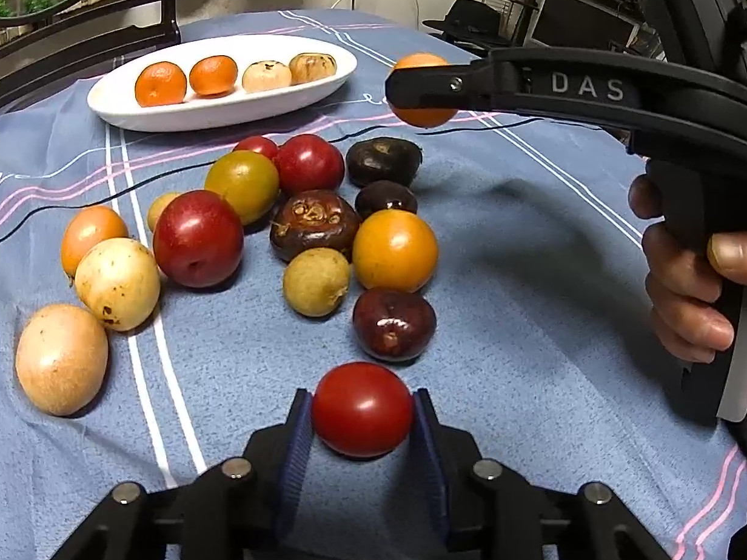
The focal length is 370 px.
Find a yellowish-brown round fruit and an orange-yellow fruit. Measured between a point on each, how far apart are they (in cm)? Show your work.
Yellowish-brown round fruit: at (316, 281), depth ≈ 14.4 cm
Orange-yellow fruit: at (395, 251), depth ≈ 14.6 cm
Offset across the image ≈ 3.3 cm
Depth offset = 14.6 - 14.4 = 0.2 cm
Straight-line distance = sqrt(offset across the image^2 + depth offset^2) = sqrt(3.3^2 + 0.2^2) = 3.3 cm
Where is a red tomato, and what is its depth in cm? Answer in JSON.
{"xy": [362, 408], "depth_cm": 10.7}
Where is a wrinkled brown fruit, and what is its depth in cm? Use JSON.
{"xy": [313, 222], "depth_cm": 16.6}
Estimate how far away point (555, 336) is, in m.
0.160
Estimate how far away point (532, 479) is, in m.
0.116
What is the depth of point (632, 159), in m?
0.336
